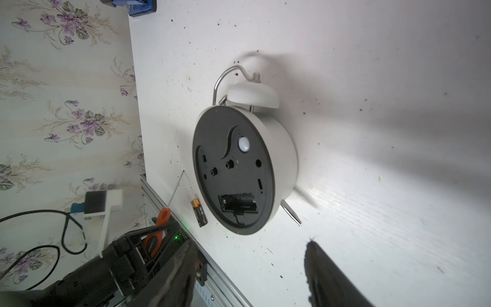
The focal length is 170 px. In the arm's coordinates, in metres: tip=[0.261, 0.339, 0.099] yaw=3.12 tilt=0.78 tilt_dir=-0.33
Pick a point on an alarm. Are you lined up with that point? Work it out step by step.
Alarm: pixel (238, 170)
Where the gripper would land if lowered vertically: (317, 191)
Error right in the picture ~ -0.051 m
Error up in the picture ~ 0.020 m
Picture right, in the arm's axes = (cos(yaw), sin(yaw)) = (cos(3.12), sin(3.12)) = (-1.000, 0.022)
Picture up, in the arm's axes = (-sin(yaw), cos(yaw)) = (-0.022, -1.000)
Move = error right * picture right + error up * picture up = -0.051 * (-1.000, 0.022) + 0.020 * (-0.022, -1.000) = (0.051, -0.021) m
New position = tip + move = (0.261, 0.339) + (0.051, -0.021) = (0.312, 0.318) m
Length of the move = sqrt(0.051**2 + (-0.021)**2) = 0.055 m
Lined up (within 0.02 m)? 0.055 >= 0.02, so no
